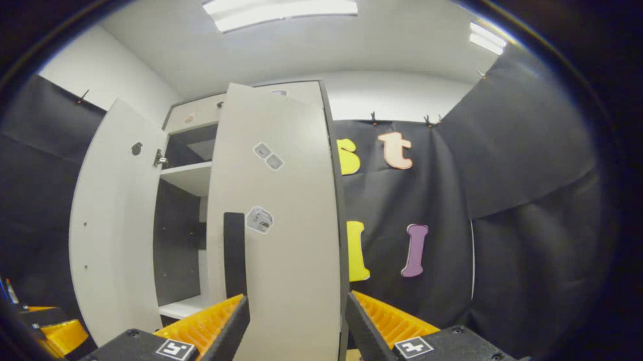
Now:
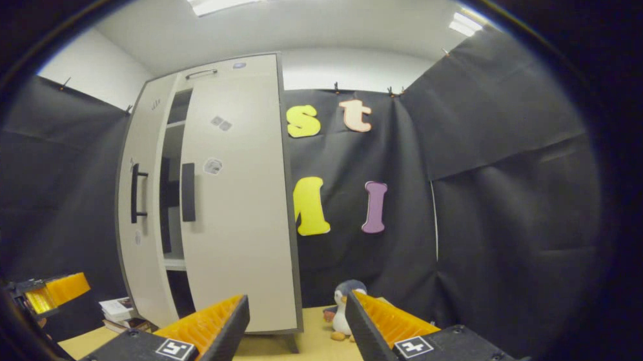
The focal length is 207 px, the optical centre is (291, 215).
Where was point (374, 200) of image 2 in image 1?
[414, 243]
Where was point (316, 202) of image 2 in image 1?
[357, 248]
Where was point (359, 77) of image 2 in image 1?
[394, 104]
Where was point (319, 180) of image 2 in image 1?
[360, 225]
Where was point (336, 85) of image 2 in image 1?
[373, 115]
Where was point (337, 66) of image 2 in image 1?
[372, 92]
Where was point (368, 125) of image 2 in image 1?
[409, 161]
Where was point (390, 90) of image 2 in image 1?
[427, 119]
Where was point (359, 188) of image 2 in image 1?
[400, 232]
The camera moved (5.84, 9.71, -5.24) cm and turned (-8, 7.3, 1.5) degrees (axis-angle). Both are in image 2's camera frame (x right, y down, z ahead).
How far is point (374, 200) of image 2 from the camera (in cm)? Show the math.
Same point in image 1: (414, 243)
Lens distortion: too large to triangulate
Depth by eye ≈ 97.3 cm
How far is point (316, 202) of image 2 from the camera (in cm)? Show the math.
Same point in image 1: (357, 248)
Lens distortion: too large to triangulate
Depth by eye ≈ 95.7 cm
